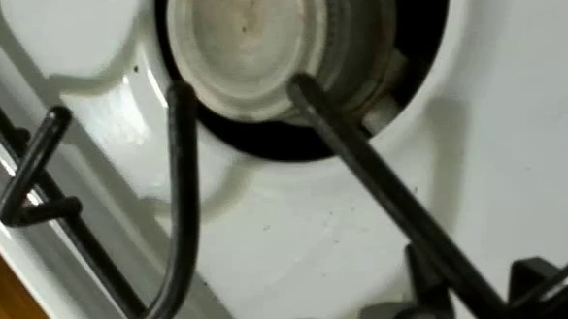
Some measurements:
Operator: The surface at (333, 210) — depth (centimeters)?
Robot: Roughly 23cm.
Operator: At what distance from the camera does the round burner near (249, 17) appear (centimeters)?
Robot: That's 22cm.
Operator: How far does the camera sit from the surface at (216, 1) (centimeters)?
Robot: The camera is 23cm from the surface at (216, 1).
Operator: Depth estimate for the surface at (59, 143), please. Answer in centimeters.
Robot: Roughly 28cm from the viewpoint.
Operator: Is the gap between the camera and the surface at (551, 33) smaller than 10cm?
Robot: no
